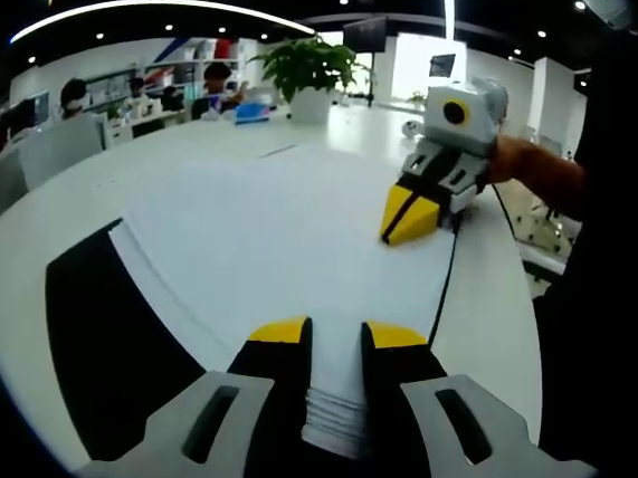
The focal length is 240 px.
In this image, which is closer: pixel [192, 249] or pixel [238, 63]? Pixel [192, 249]
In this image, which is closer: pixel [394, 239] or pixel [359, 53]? Pixel [394, 239]
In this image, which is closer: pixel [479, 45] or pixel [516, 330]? Pixel [516, 330]
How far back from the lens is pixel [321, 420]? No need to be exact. 0.08 m
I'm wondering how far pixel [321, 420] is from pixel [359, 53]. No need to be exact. 2.36 m
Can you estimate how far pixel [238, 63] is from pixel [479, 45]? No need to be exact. 5.76 m
